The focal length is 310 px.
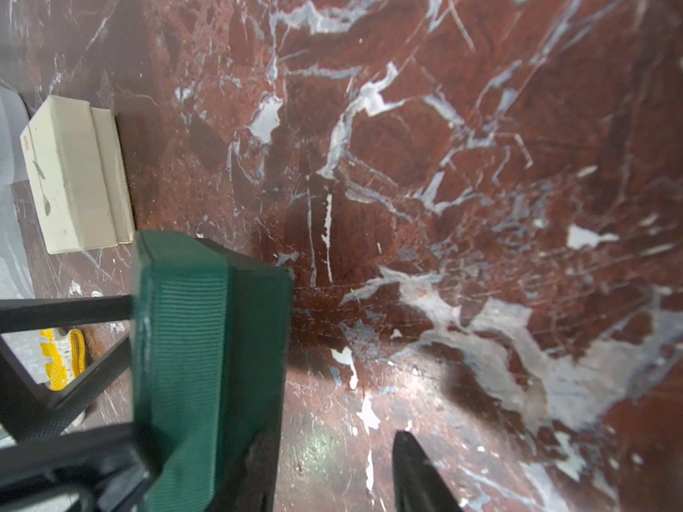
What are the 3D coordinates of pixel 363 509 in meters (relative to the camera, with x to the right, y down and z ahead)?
(0.010, 0.106, 0.139)

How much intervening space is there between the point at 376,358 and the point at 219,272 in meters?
0.07

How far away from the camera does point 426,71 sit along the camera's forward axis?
97mm

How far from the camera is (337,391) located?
0.14 metres

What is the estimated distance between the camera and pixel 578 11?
0.252 feet

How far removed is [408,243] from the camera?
108mm

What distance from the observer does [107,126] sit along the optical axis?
0.689 ft

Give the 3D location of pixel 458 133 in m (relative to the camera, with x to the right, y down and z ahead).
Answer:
(0.034, -0.033, 0.095)

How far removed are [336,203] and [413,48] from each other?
52 millimetres

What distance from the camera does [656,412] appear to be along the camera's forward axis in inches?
3.11

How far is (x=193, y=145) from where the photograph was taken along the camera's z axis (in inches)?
6.64

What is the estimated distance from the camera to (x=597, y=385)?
8.5cm

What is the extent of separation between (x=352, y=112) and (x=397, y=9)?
30mm

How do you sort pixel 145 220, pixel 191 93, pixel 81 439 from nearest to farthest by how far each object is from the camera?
1. pixel 81 439
2. pixel 191 93
3. pixel 145 220

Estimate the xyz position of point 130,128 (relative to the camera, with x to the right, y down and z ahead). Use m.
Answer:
(-0.143, -0.080, 0.207)

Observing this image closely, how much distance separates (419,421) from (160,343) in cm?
9.2

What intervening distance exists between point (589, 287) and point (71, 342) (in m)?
0.45

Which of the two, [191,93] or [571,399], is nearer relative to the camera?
[571,399]

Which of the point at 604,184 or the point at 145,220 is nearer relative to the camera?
the point at 604,184

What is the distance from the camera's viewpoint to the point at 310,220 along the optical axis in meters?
0.13

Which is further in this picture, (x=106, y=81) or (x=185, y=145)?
(x=106, y=81)

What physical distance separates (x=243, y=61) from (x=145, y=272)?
10.9 centimetres

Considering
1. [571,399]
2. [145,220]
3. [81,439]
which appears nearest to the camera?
[81,439]
